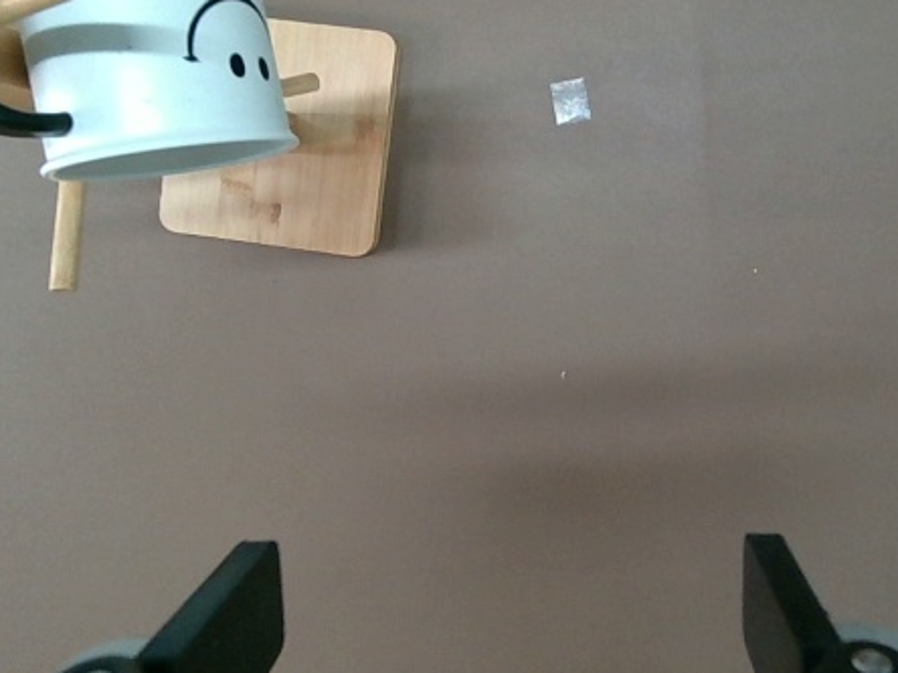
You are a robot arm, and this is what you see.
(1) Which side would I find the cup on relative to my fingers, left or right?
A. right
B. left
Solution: B.
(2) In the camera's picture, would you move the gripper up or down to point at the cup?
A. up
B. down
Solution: A.
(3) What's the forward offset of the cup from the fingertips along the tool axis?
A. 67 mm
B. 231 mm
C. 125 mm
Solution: C.
